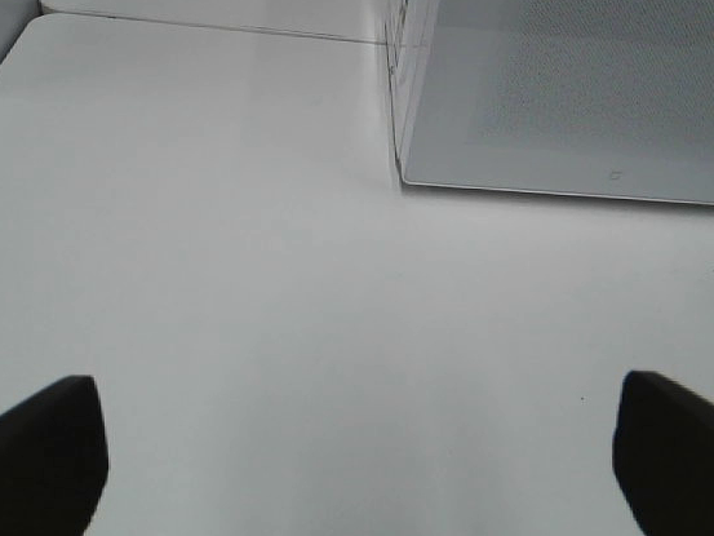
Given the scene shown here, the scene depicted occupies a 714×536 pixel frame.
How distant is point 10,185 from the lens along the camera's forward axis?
0.511 metres

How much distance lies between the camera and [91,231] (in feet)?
1.586

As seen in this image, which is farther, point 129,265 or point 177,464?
point 129,265

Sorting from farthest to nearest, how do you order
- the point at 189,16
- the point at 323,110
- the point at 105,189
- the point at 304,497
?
the point at 189,16 > the point at 323,110 > the point at 105,189 > the point at 304,497

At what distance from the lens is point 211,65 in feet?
2.140

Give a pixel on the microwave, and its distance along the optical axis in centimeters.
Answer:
(584, 88), 46.3 centimeters

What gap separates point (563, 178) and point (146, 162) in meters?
0.352

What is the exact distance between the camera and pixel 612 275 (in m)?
0.495

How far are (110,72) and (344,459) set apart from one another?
46.0 cm

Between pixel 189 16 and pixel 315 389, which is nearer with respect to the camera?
pixel 315 389

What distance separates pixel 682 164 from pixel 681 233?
0.057 metres

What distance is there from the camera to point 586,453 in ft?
1.287

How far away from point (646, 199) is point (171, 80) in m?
0.457

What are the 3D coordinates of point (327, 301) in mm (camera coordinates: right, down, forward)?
(-21, 24, 456)

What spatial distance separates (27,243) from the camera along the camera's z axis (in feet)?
1.543

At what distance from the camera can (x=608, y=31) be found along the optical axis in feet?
1.408

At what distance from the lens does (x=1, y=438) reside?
9.3cm

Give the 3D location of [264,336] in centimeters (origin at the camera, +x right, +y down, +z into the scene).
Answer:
(-6.3, 4.6, 43.1)
